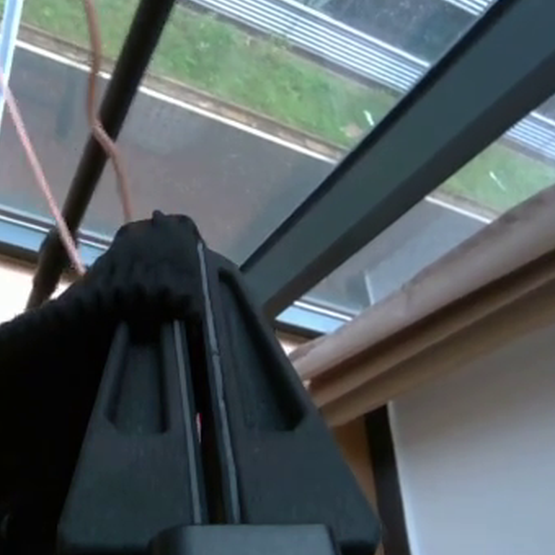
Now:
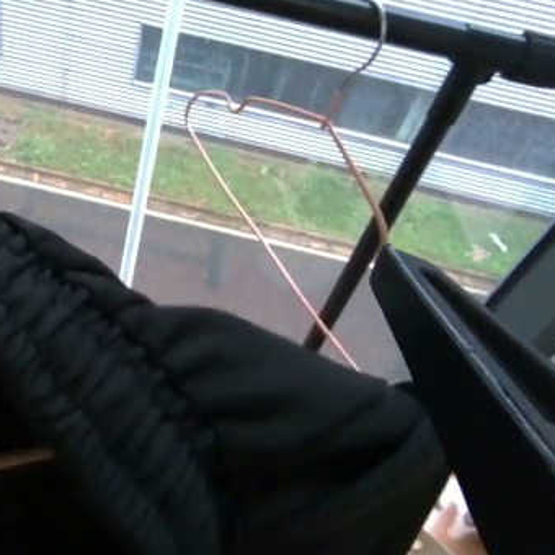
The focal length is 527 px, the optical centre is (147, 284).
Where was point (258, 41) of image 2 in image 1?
out of view
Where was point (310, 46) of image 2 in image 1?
out of view
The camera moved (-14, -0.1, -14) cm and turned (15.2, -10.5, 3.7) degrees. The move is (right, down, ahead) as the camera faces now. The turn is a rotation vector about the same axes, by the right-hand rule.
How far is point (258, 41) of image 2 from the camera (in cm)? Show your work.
Same point in image 1: out of view, so can't triangulate
Depth ~ 79.6 cm
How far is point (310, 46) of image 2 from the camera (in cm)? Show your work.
Same point in image 1: out of view, so can't triangulate
Depth ~ 79.2 cm
